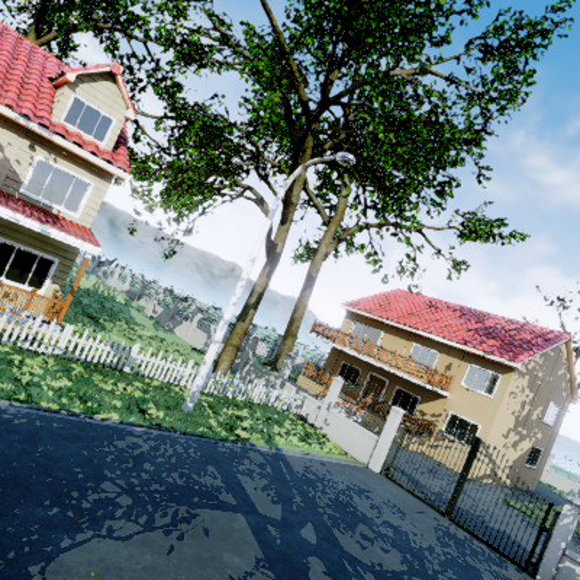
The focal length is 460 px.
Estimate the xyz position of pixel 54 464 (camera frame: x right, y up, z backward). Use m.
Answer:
(-4.10, -3.06, -8.05)

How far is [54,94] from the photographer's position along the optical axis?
16689 mm

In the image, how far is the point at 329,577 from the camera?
820cm

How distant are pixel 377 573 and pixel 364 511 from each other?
3.34 m

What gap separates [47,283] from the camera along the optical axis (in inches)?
650

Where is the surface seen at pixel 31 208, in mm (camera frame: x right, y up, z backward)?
(-8364, 2631, -15069)

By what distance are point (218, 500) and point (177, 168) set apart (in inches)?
528

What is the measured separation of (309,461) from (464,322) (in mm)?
19386

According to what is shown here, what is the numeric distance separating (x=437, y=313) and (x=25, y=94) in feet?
87.2

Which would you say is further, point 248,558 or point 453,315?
point 453,315

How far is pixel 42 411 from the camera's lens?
10.1 metres

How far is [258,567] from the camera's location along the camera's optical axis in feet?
24.8

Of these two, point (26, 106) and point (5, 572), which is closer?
point (5, 572)

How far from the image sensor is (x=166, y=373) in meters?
17.4

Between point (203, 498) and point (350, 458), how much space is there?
10027 millimetres

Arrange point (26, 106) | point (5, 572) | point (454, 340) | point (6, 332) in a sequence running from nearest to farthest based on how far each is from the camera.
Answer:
point (5, 572) < point (6, 332) < point (26, 106) < point (454, 340)

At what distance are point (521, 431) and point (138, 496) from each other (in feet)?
85.1

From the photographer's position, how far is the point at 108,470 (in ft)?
28.4

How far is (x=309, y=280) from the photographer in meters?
36.0

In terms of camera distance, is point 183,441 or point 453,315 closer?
point 183,441

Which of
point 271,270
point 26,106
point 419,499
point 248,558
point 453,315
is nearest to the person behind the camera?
point 248,558

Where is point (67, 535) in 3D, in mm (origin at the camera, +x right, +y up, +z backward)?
(-3057, -3389, -6329)

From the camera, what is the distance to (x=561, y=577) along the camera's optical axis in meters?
12.7
